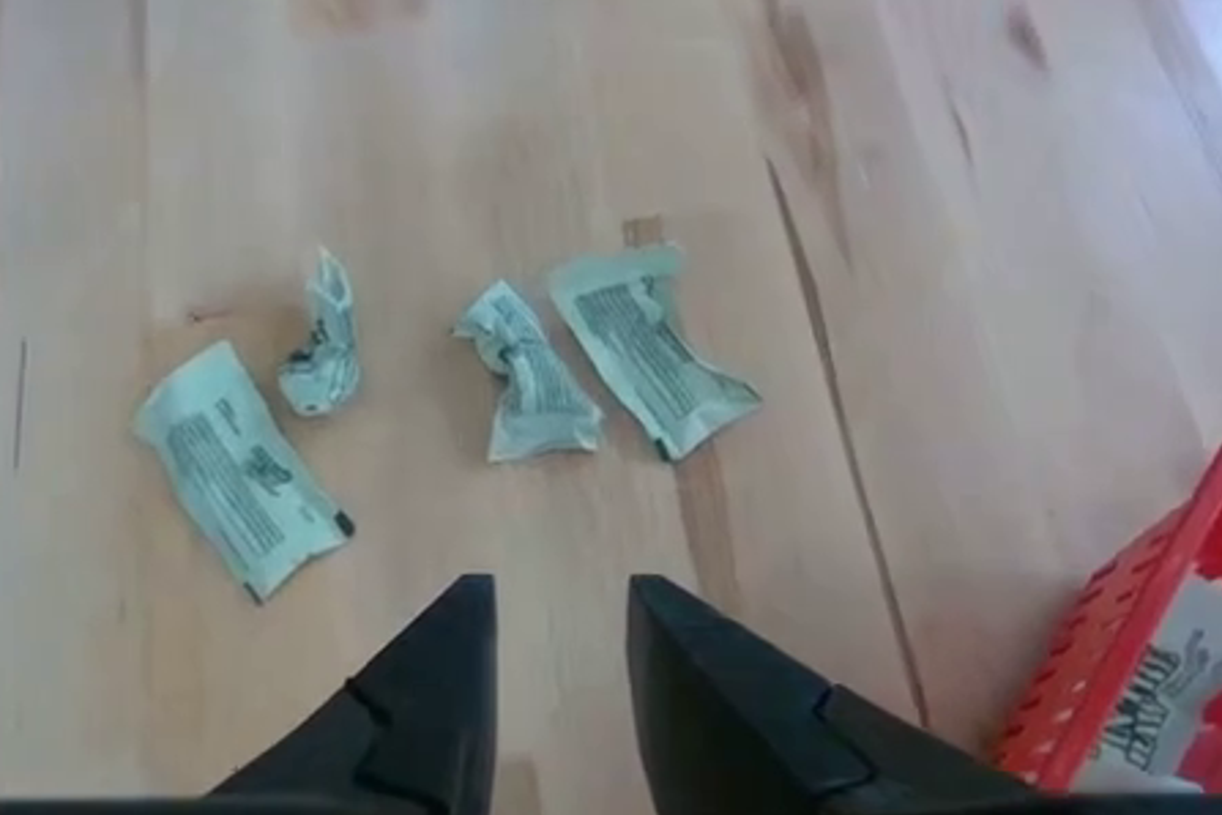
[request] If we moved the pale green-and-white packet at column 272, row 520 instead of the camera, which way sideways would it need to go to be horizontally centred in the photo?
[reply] right
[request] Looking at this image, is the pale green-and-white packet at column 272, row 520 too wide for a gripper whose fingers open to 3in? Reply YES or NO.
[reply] NO
